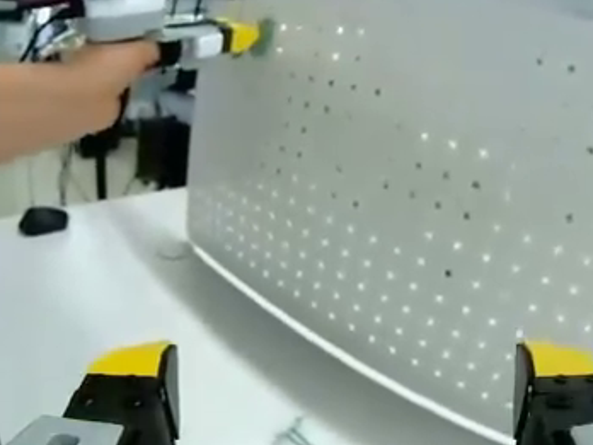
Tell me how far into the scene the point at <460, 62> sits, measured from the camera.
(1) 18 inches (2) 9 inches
2
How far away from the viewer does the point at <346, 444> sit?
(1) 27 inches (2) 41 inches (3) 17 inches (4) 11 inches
4
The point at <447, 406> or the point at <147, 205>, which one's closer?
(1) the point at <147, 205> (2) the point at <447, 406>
2
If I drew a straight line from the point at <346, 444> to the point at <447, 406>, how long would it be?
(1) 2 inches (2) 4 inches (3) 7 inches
2
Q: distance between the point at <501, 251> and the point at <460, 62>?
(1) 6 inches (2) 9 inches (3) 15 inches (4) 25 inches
1
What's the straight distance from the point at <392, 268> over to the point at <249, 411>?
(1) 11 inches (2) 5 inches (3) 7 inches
3
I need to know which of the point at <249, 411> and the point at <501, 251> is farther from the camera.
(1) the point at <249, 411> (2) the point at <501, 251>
1
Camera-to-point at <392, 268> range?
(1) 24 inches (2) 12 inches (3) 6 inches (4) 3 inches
2
